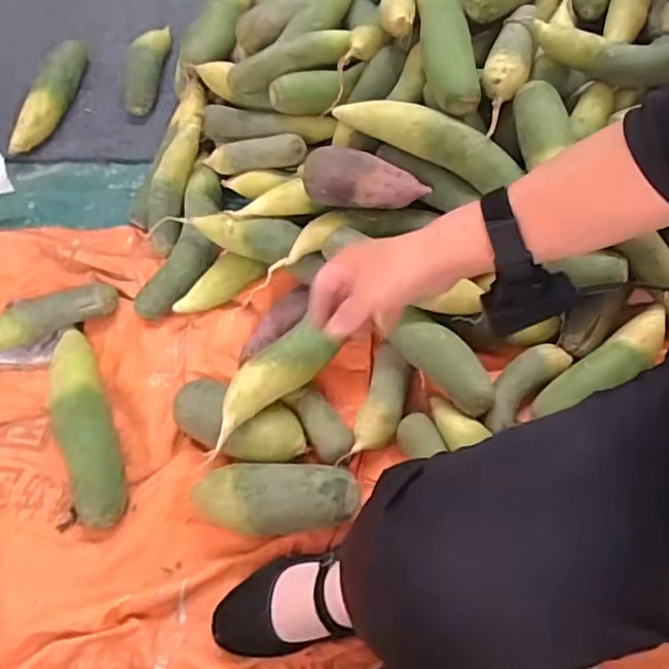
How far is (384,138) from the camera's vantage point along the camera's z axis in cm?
77.6

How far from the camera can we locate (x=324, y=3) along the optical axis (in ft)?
2.998

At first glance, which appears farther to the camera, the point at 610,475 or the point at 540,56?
the point at 540,56

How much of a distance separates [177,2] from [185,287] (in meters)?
0.705

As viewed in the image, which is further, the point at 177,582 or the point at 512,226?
the point at 177,582

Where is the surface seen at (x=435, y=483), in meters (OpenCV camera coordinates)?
(0.059, 0.080, 0.344)

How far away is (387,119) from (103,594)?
2.087 feet

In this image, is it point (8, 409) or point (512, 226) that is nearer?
point (512, 226)

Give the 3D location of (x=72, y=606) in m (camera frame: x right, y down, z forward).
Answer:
(-0.274, 0.290, 0.778)

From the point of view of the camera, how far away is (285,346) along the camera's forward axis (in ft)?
2.401

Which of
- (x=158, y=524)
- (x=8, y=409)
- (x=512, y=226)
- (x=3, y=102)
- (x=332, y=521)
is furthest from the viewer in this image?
(x=3, y=102)

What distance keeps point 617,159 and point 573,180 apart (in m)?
0.031

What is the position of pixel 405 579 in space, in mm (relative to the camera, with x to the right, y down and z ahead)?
(39, 120, 321)

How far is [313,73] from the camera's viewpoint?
85.7 centimetres

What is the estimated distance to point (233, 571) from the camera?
2.478 feet

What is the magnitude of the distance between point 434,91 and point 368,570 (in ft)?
1.965

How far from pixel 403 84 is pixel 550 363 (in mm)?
421

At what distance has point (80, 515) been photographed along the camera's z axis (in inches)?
31.55

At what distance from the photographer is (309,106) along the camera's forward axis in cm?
87.9

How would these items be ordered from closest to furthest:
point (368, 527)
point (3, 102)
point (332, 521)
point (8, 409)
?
point (368, 527) < point (332, 521) < point (8, 409) < point (3, 102)

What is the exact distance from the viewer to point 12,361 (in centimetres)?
95.3

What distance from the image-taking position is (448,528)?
332 millimetres

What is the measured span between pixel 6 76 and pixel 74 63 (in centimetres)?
16.6
